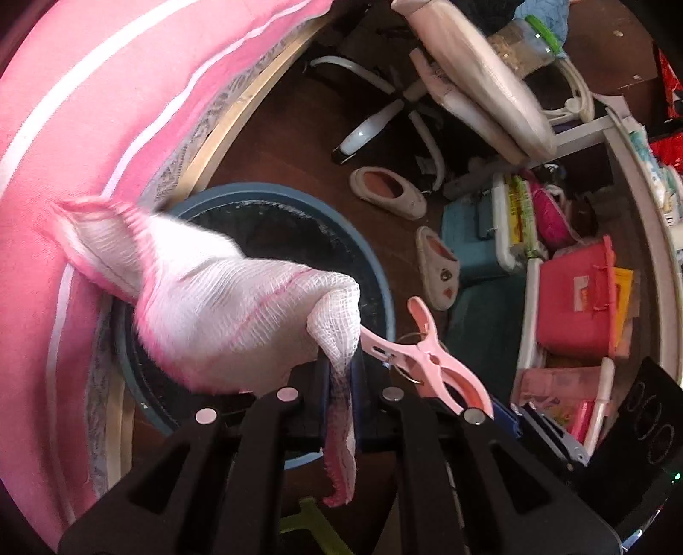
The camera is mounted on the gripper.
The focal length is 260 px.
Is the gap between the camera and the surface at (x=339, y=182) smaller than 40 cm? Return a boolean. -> False
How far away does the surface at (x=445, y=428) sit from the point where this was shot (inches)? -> 2.6 in.
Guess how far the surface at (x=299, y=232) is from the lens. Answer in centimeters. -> 27.9 cm.
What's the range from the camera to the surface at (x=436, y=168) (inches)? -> 27.9 in.
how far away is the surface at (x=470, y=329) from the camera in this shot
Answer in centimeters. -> 66.3 cm.
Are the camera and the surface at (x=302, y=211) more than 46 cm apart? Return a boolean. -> False
